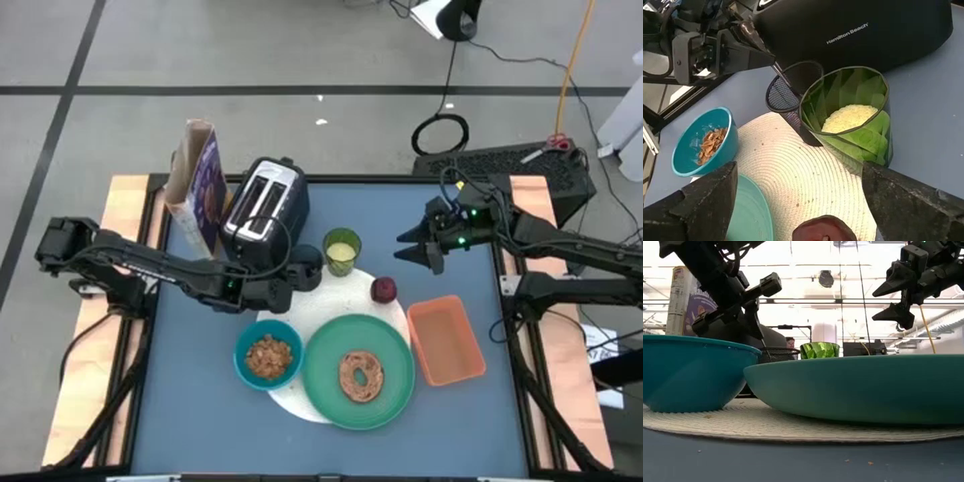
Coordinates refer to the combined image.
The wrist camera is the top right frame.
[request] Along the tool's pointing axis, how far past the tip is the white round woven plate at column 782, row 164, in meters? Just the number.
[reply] 0.234
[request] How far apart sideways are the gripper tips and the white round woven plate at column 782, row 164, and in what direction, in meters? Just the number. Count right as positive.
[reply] -0.001
